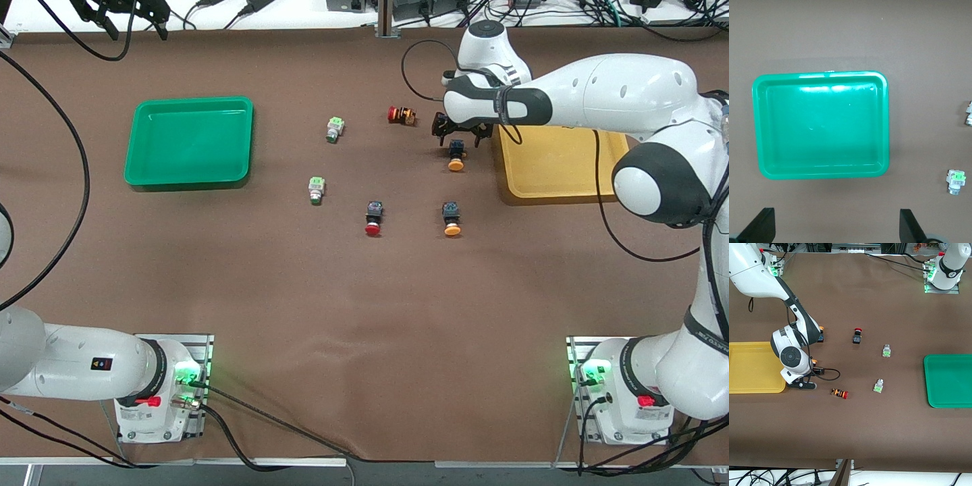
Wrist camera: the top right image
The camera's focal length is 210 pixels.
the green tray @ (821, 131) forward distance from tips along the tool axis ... 15.6 inches
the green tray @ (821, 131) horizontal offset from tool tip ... 2.6 inches to the left
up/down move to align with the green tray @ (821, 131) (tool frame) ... 1.3 inches up
